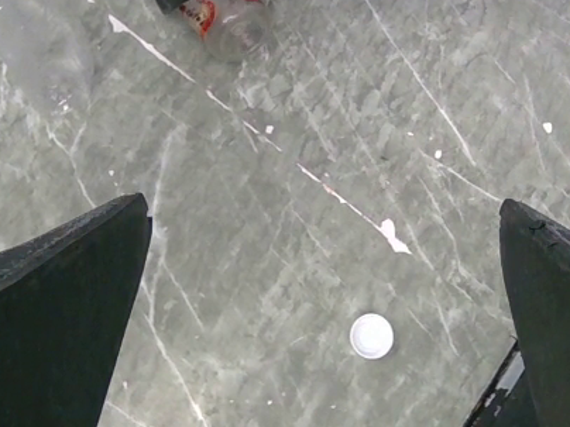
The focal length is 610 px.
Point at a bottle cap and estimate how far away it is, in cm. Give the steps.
Position in the image: (371, 334)
Edge pixels: (371, 313), (371, 358)
Apparent span = 358 - 313 = 45 px
Physical span ≈ 3.1 cm
Distance from the camera = focal length · physical span / apparent span = 610 · 3.1 / 45 = 42.0 cm
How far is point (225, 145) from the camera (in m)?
0.493
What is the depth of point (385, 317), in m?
0.456
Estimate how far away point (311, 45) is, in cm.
54.3
